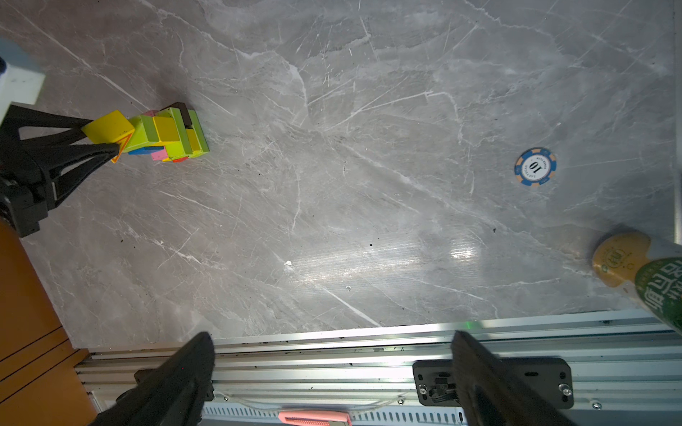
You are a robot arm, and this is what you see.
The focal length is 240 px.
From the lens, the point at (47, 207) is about 21.3 cm away.
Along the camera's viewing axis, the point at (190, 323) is 46.9 cm out.
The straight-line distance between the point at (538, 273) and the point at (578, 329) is 9.0 cm.
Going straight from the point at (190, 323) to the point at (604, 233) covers 65.0 cm.
